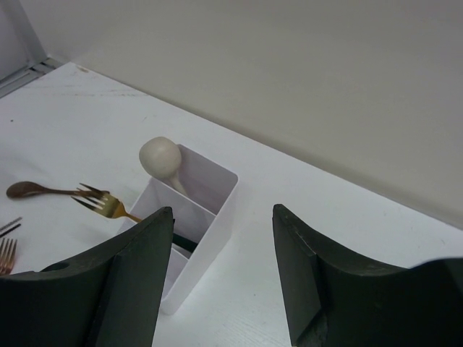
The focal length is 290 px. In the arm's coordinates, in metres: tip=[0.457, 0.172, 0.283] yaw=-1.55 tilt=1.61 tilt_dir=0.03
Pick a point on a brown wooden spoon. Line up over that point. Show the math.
Brown wooden spoon: at (22, 189)
Where the gripper would land: (216, 334)
Error right in the image: about -0.311 m
Error up in the image: about 0.194 m
Image right, in the arm's axes = (cos(yaw), sin(yaw)) = (cos(-1.55), sin(-1.55)) = (0.021, -1.000)
Image up, in the arm's axes = (-sin(yaw), cos(yaw)) = (1.000, 0.021)
Move = error right * image right + error up * image up = -0.311 * (0.021, -1.000) + 0.194 * (1.000, 0.021) = (0.187, 0.315) m
Goal = tip + move = (0.457, 0.172) + (0.187, 0.315) = (0.644, 0.487) m
Length of the move = sqrt(0.187^2 + 0.315^2) = 0.366 m
Lined up before moving (within 0.02 m)? 0.366 >= 0.02, so no
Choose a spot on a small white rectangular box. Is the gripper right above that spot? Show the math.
Small white rectangular box: at (203, 215)
Where the gripper would land: (216, 334)
Error right in the image: about -0.020 m
Error up in the image: about 0.098 m
Image right, in the arm's axes = (cos(yaw), sin(yaw)) = (cos(-1.55), sin(-1.55)) = (0.021, -1.000)
Image up, in the arm's axes = (-sin(yaw), cos(yaw)) = (1.000, 0.021)
Move = error right * image right + error up * image up = -0.020 * (0.021, -1.000) + 0.098 * (1.000, 0.021) = (0.098, 0.022) m
Goal = tip + move = (0.457, 0.172) + (0.098, 0.022) = (0.555, 0.194) m
Length of the move = sqrt(0.098^2 + 0.022^2) = 0.100 m
Lined up (within 0.02 m)? 0.100 >= 0.02, so no
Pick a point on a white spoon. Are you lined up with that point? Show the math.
White spoon: at (160, 155)
Where the gripper would land: (216, 334)
Error right in the image: about -0.069 m
Error up in the image: about 0.140 m
Image right, in the arm's axes = (cos(yaw), sin(yaw)) = (cos(-1.55), sin(-1.55)) = (0.021, -1.000)
Image up, in the arm's axes = (-sin(yaw), cos(yaw)) = (1.000, 0.021)
Move = error right * image right + error up * image up = -0.069 * (0.021, -1.000) + 0.140 * (1.000, 0.021) = (0.139, 0.072) m
Goal = tip + move = (0.457, 0.172) + (0.139, 0.072) = (0.596, 0.244) m
Length of the move = sqrt(0.139^2 + 0.072^2) = 0.157 m
Lined up (within 0.02 m)? 0.157 >= 0.02, so no
